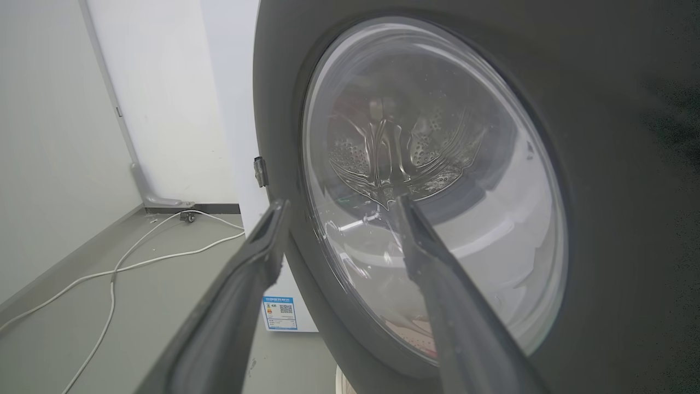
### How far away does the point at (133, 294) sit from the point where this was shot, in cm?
80.2 centimetres

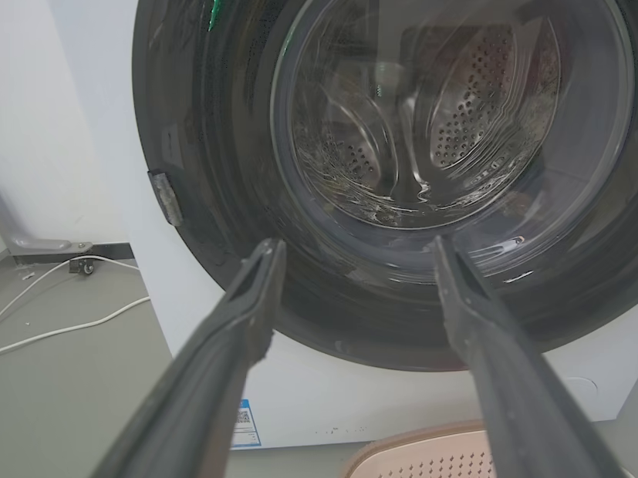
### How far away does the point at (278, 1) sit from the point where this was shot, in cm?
27.0 centimetres

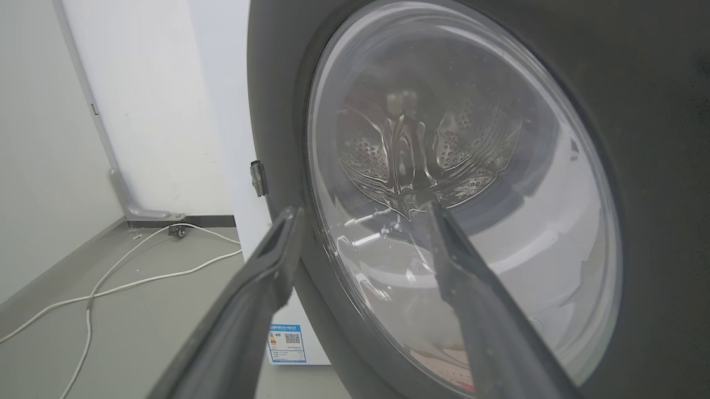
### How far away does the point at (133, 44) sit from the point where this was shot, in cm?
93.6 centimetres

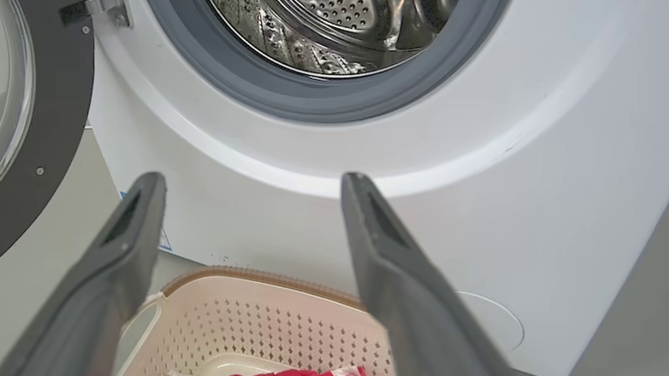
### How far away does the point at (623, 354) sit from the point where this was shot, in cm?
62.7 centimetres

